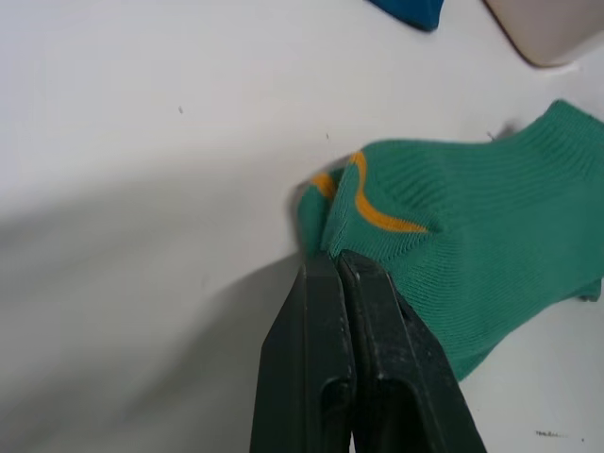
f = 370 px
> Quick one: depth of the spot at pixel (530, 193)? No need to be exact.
It's about 0.15 metres away.
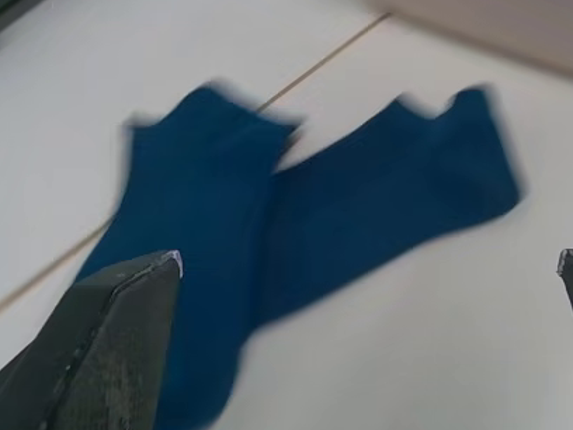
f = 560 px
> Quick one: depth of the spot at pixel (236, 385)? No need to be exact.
It's about 0.21 metres away.
